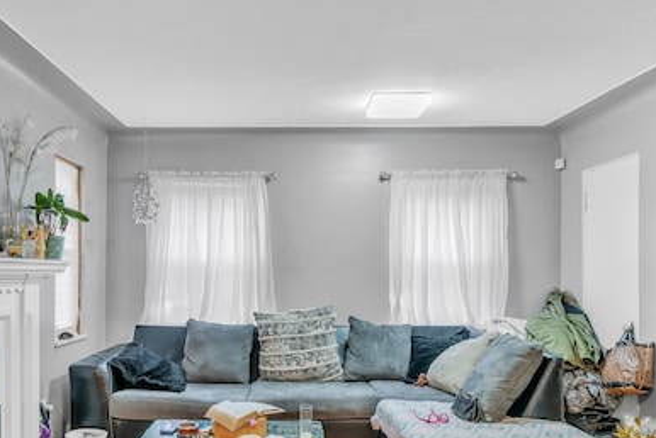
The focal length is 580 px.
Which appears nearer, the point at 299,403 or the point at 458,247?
the point at 299,403

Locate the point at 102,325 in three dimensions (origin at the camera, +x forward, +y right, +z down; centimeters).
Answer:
(462, -189, 89)

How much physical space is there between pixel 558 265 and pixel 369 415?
2228mm

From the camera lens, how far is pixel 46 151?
3604mm

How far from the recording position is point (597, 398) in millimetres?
3673

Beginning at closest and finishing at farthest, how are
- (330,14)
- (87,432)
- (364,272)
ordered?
(330,14), (87,432), (364,272)

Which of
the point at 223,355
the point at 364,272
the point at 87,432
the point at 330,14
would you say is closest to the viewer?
the point at 330,14

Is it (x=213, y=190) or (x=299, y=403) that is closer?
(x=299, y=403)

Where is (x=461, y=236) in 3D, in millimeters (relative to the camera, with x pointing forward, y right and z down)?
(4871, 1089, 161)

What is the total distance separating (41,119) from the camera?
3.57 meters

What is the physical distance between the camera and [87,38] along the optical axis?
9.36 ft

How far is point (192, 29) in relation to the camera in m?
2.80

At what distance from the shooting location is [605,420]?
12.1 ft

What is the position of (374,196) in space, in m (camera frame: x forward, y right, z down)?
(4.93, 0.38, -0.18)

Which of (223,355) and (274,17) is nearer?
(274,17)

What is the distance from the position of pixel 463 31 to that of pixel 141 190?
262 centimetres

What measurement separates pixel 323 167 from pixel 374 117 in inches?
29.5

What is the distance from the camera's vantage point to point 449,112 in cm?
441

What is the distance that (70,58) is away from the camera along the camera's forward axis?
3108mm

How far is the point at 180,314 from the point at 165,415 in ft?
3.90

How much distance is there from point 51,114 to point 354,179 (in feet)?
7.80

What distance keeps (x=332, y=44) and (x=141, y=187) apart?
2.13m

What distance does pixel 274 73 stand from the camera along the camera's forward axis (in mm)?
3442
